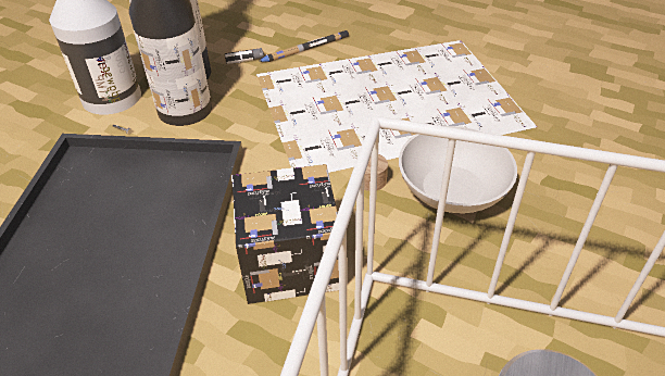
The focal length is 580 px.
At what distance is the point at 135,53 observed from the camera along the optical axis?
80.7 cm

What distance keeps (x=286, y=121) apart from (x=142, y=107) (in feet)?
0.582

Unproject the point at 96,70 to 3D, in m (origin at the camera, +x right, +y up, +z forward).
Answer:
(-0.264, 0.132, 0.668)

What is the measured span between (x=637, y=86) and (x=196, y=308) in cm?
61.4

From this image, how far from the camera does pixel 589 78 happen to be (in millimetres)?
752

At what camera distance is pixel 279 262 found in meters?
0.479

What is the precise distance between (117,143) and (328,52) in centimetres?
30.8

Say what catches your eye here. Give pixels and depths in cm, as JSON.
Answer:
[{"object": "tray", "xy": [84, 287], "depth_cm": 52.7}, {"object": "box", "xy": [283, 230], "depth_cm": 46.7}, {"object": "bowl", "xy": [468, 172], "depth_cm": 62.1}]

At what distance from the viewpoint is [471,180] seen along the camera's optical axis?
24.07 inches

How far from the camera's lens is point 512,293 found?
0.512 metres

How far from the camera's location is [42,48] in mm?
819

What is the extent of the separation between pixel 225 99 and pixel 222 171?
13.5cm

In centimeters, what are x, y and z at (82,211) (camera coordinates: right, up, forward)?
(-24.7, -2.3, 59.3)

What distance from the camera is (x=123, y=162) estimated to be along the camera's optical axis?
64.4 cm

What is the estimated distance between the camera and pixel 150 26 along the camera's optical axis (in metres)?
0.603
